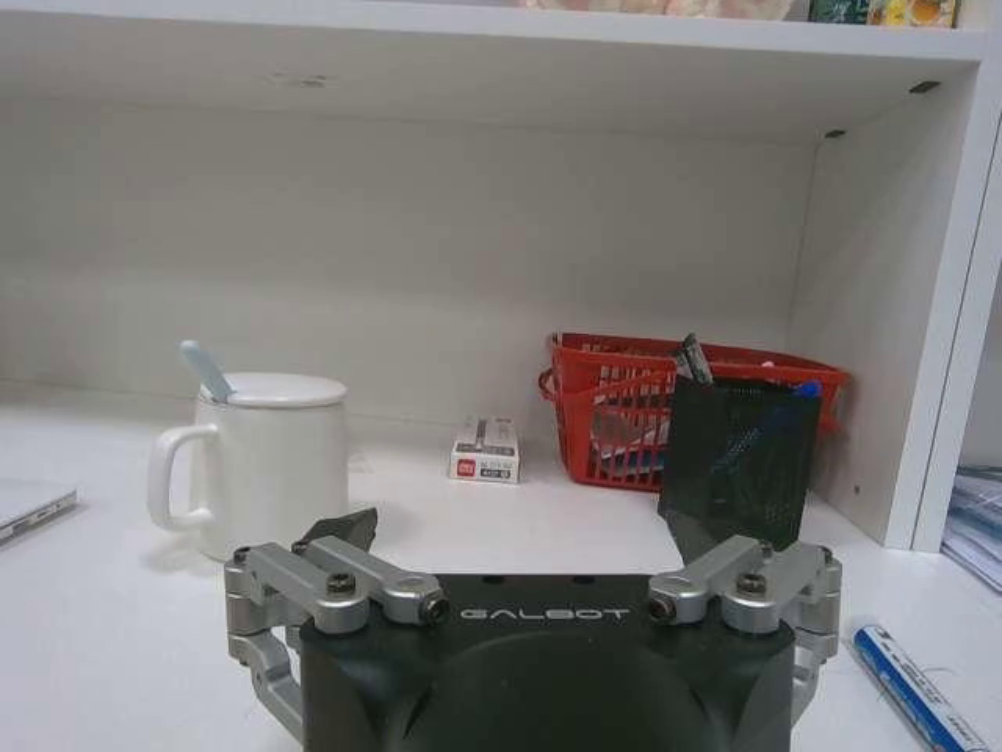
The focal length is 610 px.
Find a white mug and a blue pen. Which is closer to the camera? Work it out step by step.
White mug: pixel (268, 458), depth: about 32.8 cm
Blue pen: pixel (916, 693), depth: about 25.2 cm
Depths: 25.2 < 32.8
Closer: blue pen
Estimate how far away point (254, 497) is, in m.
0.33
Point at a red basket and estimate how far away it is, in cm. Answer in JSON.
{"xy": [612, 422], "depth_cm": 49.7}
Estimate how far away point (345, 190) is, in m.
0.66
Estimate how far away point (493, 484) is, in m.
0.51
